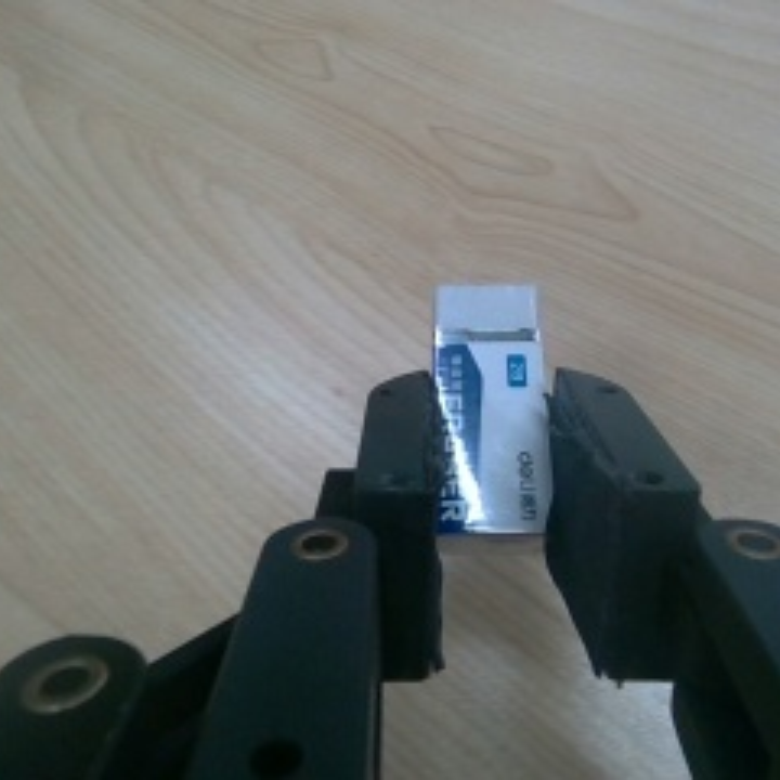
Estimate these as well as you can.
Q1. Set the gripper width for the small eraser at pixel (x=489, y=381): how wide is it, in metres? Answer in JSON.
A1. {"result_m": 0.014}

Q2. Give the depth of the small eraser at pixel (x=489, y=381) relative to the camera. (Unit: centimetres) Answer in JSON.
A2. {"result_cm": 9.6}

